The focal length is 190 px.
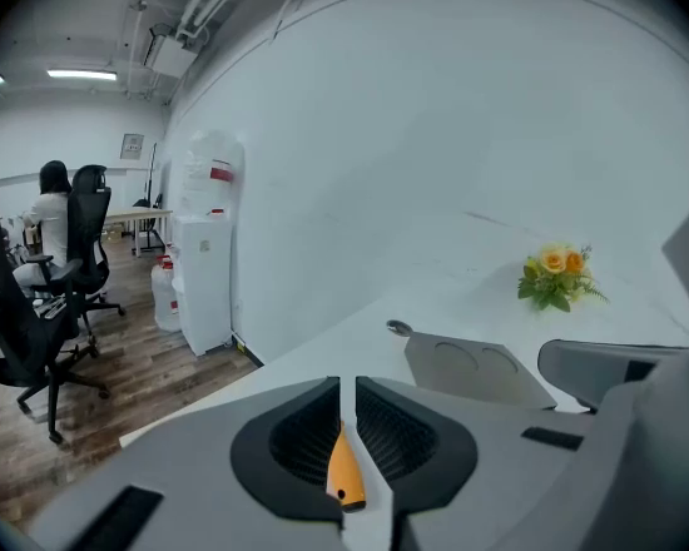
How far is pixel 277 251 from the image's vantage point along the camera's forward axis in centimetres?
77.5

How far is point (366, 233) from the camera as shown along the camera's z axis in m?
0.55

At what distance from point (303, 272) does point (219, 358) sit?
2.992 feet

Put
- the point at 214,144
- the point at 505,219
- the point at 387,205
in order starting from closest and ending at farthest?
the point at 505,219 → the point at 387,205 → the point at 214,144

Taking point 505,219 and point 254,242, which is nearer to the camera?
point 505,219

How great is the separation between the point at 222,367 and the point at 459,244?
1344mm

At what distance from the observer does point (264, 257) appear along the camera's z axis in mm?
833

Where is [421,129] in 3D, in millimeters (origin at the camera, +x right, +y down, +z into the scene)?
(199, -391, 413)

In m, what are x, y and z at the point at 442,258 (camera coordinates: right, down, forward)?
(0.244, -0.045, 0.438)

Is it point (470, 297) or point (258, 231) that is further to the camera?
point (258, 231)

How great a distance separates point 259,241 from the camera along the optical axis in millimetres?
838

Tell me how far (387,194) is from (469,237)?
24.0 cm

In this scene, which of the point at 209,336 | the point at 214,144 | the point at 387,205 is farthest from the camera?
the point at 209,336

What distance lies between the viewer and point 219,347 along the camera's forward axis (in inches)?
44.15

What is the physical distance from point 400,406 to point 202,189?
1.14 m

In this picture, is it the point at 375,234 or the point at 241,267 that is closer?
the point at 375,234

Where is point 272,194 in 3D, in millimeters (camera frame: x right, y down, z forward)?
(-306, -346, 754)

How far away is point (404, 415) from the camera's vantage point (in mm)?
67

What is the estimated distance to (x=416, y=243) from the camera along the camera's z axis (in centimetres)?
46.9

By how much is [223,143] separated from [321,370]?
3.671ft

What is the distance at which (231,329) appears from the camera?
1.15 meters

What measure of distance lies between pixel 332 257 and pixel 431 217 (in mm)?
326

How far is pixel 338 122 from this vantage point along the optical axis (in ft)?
1.77
